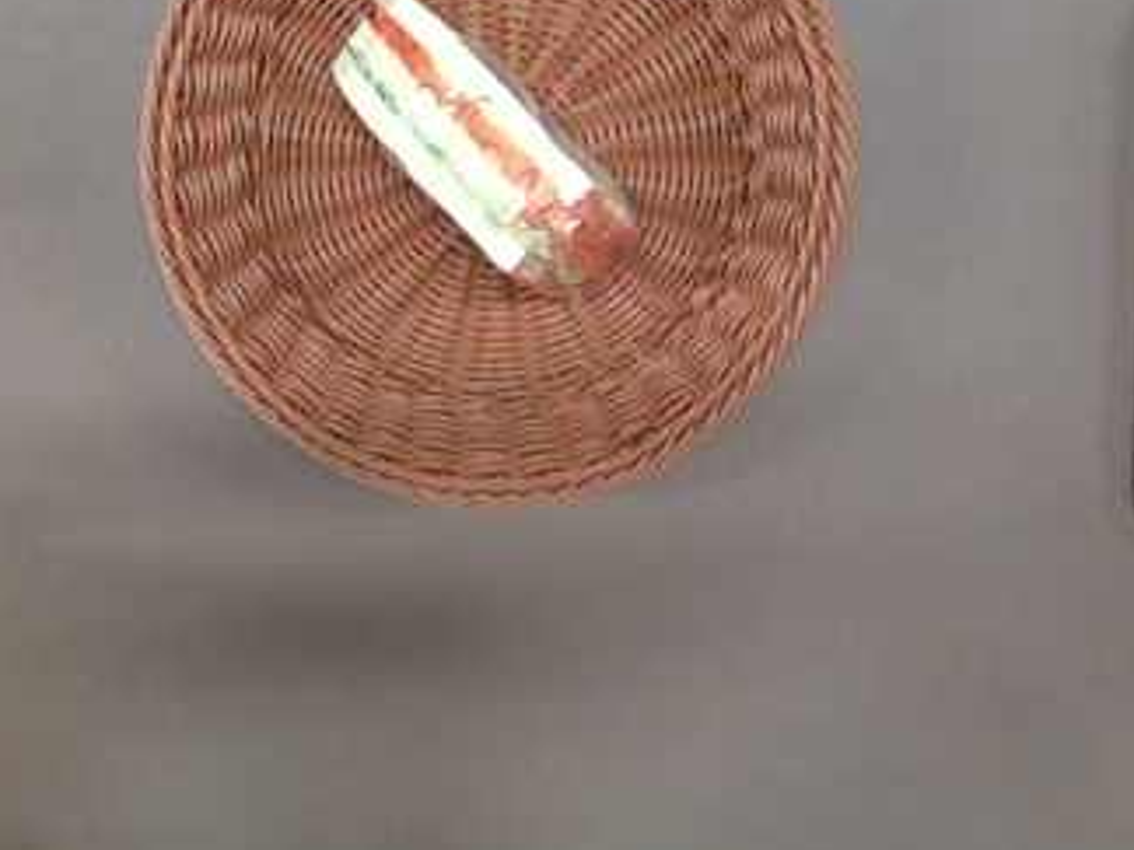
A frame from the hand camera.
**Question:** For grasp planning purposes, which is wider in reality, the sandwich or the basket at (369, 355)?
**Answer:** The basket

**Question:** what move in the camera's directions, left/right, up/down and forward/back, gets the sandwich at (477, 138) to where the basket at (369, 355) is? Roughly is fine.
**Answer:** 5 cm left, 7 cm down and 11 cm forward

